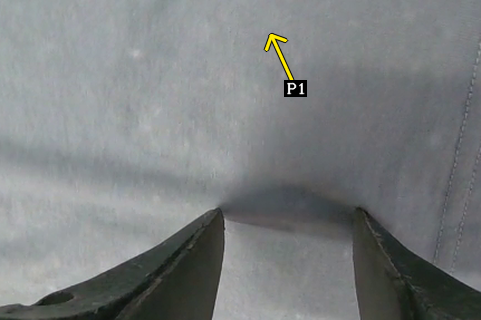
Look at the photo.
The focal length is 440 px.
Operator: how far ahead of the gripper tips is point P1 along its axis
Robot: 0.030 metres.
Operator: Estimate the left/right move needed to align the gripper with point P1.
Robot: My estimate is 0.004 metres to the left.
